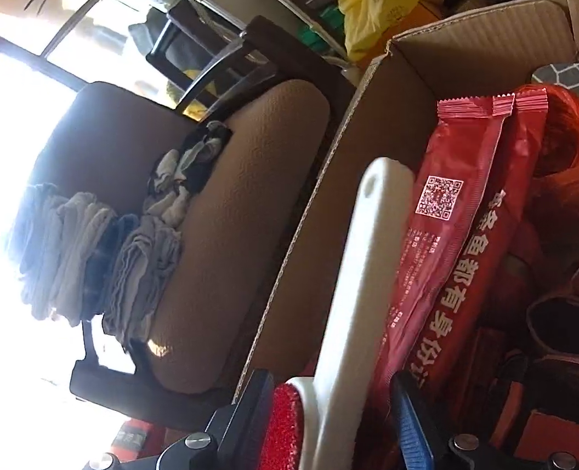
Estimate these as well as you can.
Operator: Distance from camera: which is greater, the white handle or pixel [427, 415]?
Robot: white handle
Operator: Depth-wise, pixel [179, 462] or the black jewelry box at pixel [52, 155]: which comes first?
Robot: Can't see any black jewelry box
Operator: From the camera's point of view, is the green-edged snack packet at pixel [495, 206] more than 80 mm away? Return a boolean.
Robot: Not in view
